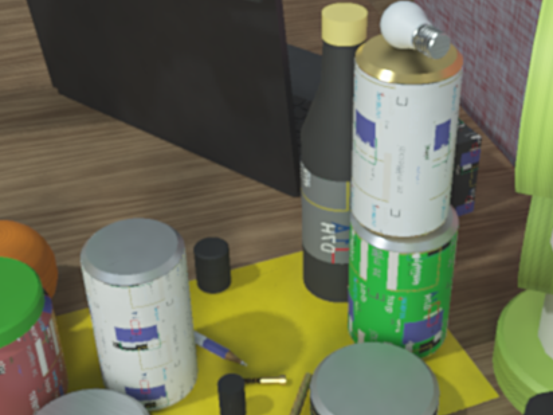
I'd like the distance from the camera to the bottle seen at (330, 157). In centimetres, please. Approx. 65.6 cm
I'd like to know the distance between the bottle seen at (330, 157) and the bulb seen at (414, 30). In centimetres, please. Approx. 13.3 cm
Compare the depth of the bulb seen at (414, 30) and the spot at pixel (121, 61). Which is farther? The spot at pixel (121, 61)
